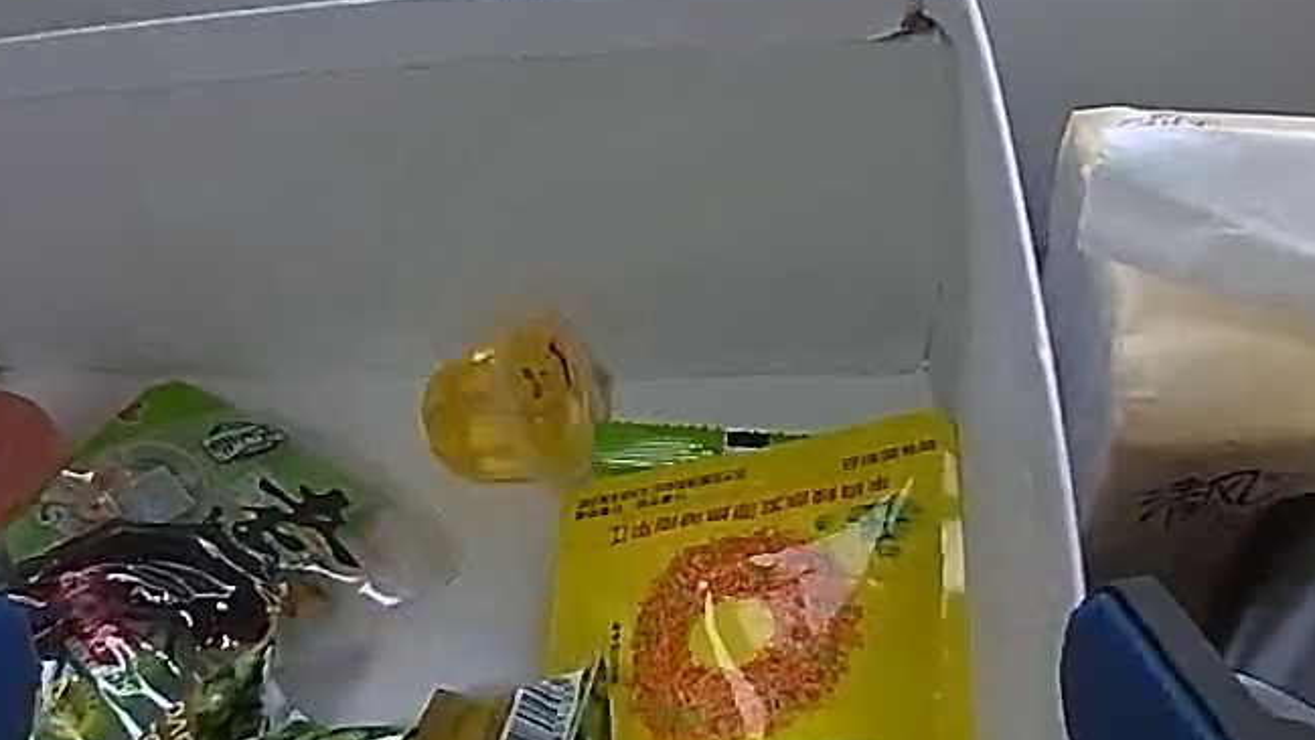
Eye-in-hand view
**If x increases rightward in the image, is the image x of the dark sausage minus the image x of the yellow jelly cup negative or positive?**
negative

**For someone opposite the camera, to bring the dark sausage closer to the yellow jelly cup, should I say move it to your left or right?**
left

**If the image is read out row by row starting from the top, is the dark sausage reached after the yellow jelly cup?**
yes

